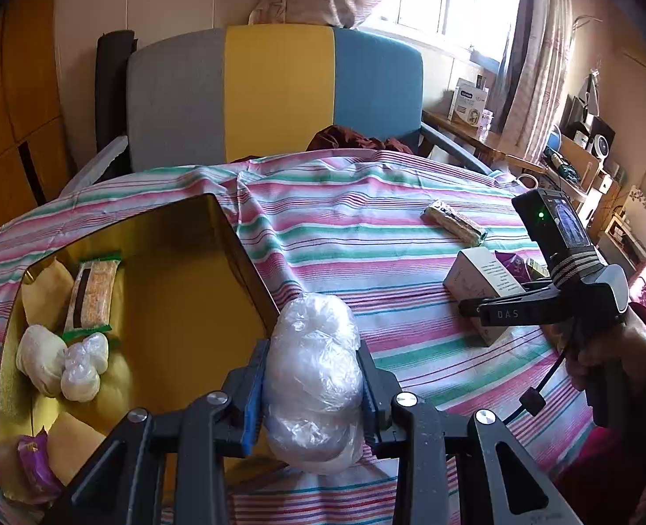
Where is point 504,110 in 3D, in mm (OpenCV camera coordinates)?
(1107, -929, 1165)

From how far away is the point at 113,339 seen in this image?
192 mm

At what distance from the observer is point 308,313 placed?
106 mm

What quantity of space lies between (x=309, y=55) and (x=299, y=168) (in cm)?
64.0

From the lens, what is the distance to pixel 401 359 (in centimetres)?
21.5

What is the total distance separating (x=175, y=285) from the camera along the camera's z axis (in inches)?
9.82

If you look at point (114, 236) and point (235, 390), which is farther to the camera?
point (114, 236)

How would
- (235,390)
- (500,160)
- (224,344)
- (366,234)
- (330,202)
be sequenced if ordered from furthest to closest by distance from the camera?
1. (500,160)
2. (330,202)
3. (366,234)
4. (224,344)
5. (235,390)

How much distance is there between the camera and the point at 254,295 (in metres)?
0.234

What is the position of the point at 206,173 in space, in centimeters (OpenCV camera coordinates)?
(-19.0, -15.0, 40.1)

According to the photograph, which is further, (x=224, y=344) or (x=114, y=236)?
(x=114, y=236)

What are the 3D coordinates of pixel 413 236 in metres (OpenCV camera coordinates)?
(0.124, -0.037, 0.357)

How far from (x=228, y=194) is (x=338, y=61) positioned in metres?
0.756

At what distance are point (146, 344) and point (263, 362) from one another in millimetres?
173

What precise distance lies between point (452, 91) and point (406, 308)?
1.493 meters

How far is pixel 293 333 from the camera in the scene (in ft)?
0.326

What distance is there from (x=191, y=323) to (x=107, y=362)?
0.095m

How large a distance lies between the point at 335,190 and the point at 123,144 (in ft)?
2.724

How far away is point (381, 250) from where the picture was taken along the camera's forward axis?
323mm

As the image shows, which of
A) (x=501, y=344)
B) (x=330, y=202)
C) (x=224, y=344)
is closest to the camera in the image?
(x=224, y=344)

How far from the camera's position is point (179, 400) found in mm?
168

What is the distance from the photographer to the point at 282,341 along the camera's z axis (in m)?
0.099

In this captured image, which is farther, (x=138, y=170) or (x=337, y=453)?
(x=138, y=170)
